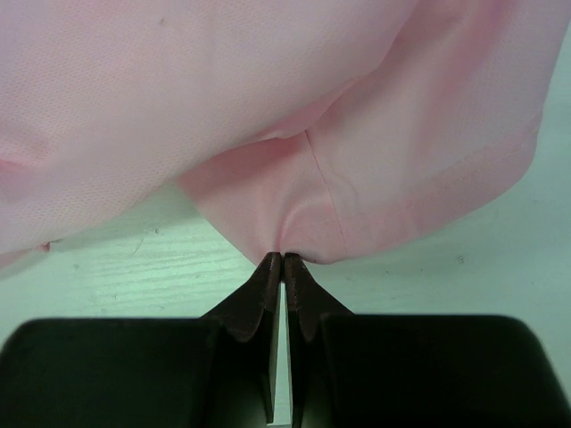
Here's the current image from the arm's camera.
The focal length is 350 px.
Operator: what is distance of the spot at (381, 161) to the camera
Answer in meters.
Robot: Around 0.137 m.
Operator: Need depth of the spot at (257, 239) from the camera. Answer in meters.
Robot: Depth: 0.151 m.
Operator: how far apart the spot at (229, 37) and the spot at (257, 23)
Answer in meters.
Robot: I'd say 0.010 m.
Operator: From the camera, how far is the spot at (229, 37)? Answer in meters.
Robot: 0.114 m from the camera.
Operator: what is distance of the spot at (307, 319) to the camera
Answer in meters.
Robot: 0.078 m, roughly.
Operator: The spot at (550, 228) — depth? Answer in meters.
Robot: I'd estimate 0.161 m.
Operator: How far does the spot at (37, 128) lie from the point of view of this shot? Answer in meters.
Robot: 0.129 m or so.
